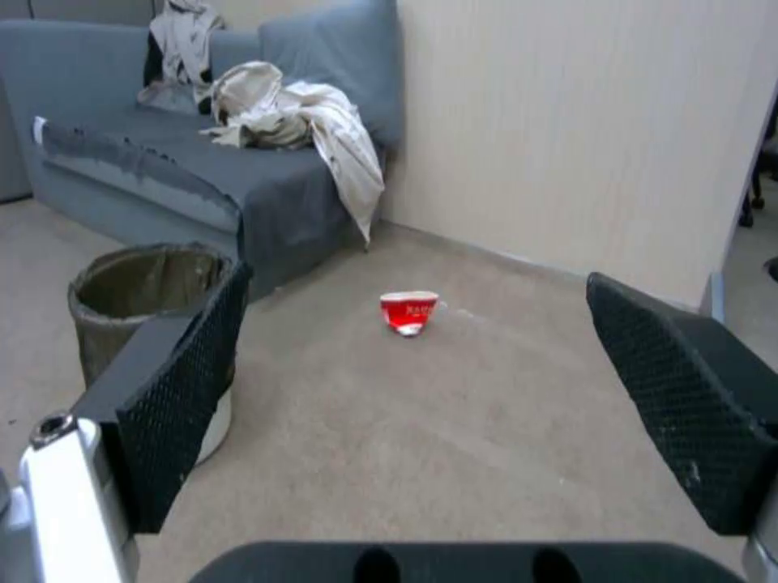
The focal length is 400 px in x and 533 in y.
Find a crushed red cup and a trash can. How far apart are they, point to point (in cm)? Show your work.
Crushed red cup: pixel (406, 310), depth: about 109.0 cm
Trash can: pixel (134, 284), depth: about 77.3 cm
Difference across the image: about 54.8 cm
Depth difference = 109.0 - 77.3 = 31.7 cm
Total distance = sqrt(difference across the image^2 + depth difference^2) = sqrt(54.8^2 + 31.7^2) = 63.3 cm
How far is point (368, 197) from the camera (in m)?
1.413
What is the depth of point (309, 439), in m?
0.799
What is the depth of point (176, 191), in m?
1.169
